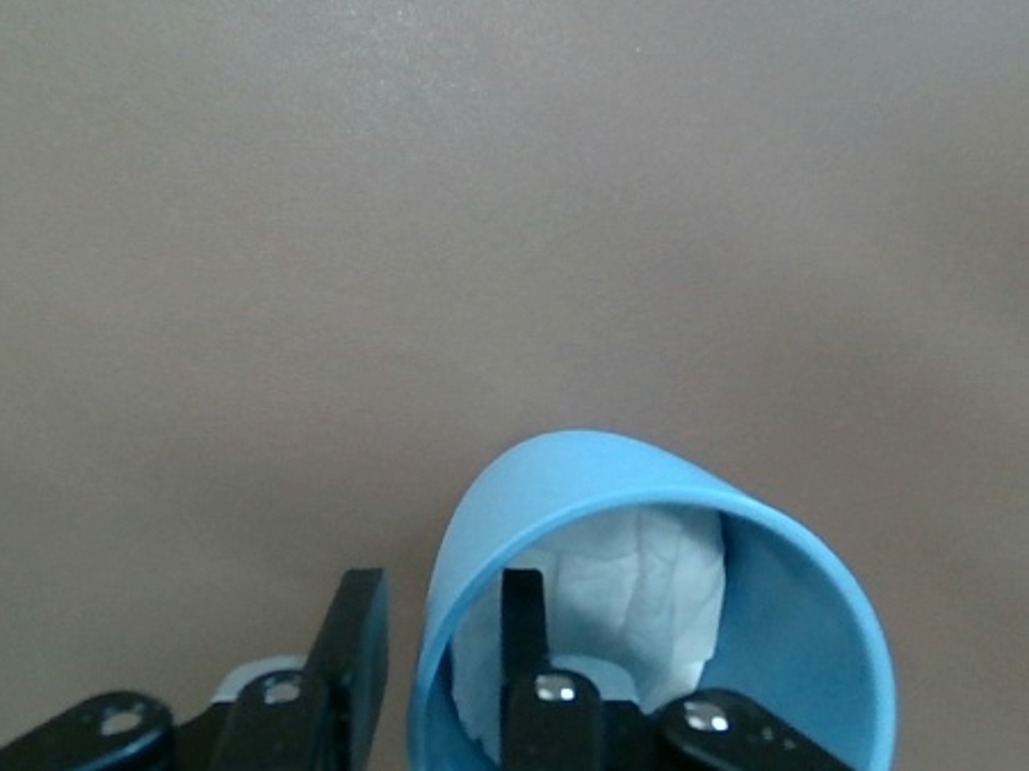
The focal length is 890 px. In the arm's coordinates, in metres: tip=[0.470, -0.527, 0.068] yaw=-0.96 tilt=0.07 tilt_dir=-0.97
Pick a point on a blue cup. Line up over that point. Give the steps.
Blue cup: pixel (801, 644)
Spot straight below the gripper: (442, 622)
Offset right in the image ~ 0.072 m
Offset up in the image ~ -0.011 m
Image right, in the arm's axes = (cos(yaw), sin(yaw)) = (cos(-0.96), sin(-0.96)) = (0.574, -0.819)
Image up, in the arm's axes = (-sin(yaw), cos(yaw)) = (0.819, 0.574)
Move = offset right * image right + offset up * image up = 0.072 * (0.574, -0.819) + (-0.011) * (0.819, 0.574) = (0.032, -0.065) m
Target = tip + move = (0.470, -0.527) + (0.032, -0.065) = (0.502, -0.592) m
Distance to move = sqrt(0.032**2 + (-0.065)**2) = 0.072 m
Lined up to begin with (within 0.02 m)? 0.072 >= 0.02, so no
